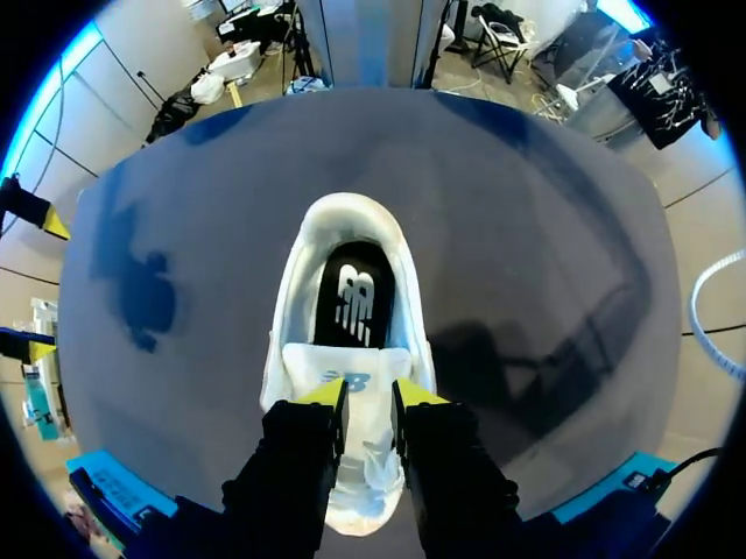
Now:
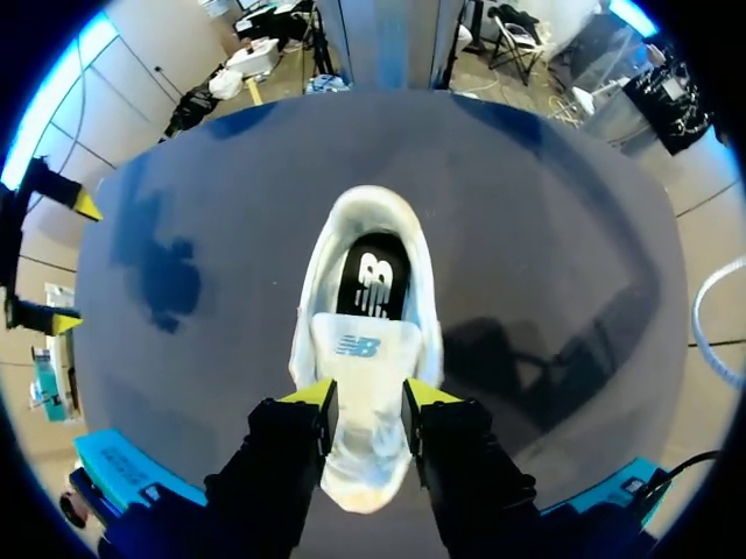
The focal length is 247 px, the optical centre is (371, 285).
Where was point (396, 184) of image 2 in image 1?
[377, 188]
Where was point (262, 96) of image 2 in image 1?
[243, 99]
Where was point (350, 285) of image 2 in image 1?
[329, 301]
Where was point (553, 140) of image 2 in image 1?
[538, 137]
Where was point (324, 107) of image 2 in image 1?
[304, 109]
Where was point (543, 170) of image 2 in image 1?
[530, 169]
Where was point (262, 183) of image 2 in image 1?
[238, 190]
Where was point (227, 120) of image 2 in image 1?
[206, 124]
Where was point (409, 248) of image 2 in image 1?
[392, 258]
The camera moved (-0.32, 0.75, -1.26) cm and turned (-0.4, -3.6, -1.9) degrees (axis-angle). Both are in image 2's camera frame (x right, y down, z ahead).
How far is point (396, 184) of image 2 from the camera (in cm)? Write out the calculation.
Same point in image 1: (377, 188)
Lens distortion: small
With the camera's turn undone = (377, 188) rotated by (0.4, 3.6, 1.9) degrees = (396, 186)
Disparity in y = 186 - 184 = 2 px, too small to triangulate
Depth by eye: about 26.1 cm
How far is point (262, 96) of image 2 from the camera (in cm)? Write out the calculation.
Same point in image 1: (243, 99)
Lens distortion: too large to triangulate
Depth by eye: about 130.3 cm
